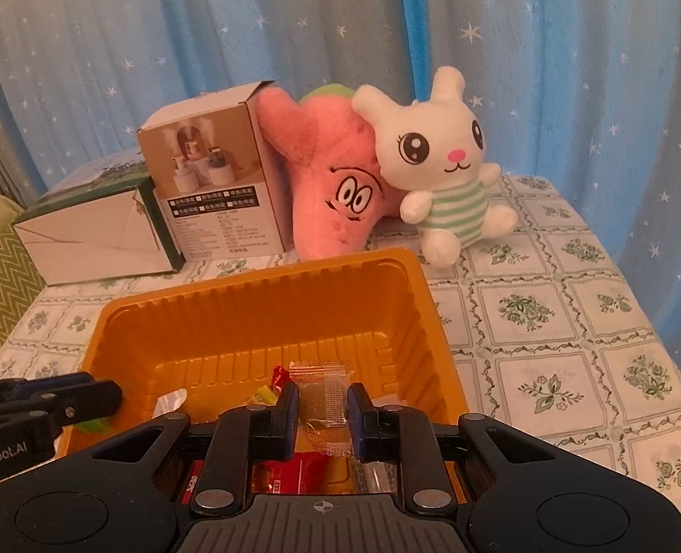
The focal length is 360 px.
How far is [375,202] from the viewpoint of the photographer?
38.8 centimetres

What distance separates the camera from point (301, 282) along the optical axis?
0.924 ft

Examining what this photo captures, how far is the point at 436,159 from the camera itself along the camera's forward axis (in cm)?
32.0

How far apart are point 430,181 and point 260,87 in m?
0.21

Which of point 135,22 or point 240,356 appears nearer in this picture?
point 240,356

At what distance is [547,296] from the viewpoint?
1.045ft

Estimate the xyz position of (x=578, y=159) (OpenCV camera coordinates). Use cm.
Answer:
(40.5, -20.6, 51.5)

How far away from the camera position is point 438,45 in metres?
0.42

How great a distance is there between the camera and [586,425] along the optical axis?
0.710 ft

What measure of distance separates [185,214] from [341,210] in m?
0.18

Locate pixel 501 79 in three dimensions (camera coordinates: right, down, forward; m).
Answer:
(0.227, -0.280, 0.433)

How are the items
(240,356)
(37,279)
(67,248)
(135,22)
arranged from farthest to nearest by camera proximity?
(37,279) > (135,22) > (67,248) > (240,356)

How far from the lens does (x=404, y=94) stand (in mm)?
490

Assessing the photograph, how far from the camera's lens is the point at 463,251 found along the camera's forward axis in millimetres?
387

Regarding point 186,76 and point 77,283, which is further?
point 186,76

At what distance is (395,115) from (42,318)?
0.53 metres

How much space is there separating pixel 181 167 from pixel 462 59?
1.282 feet

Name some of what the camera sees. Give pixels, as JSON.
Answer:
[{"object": "clear-wrapped snack", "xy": [324, 397]}]
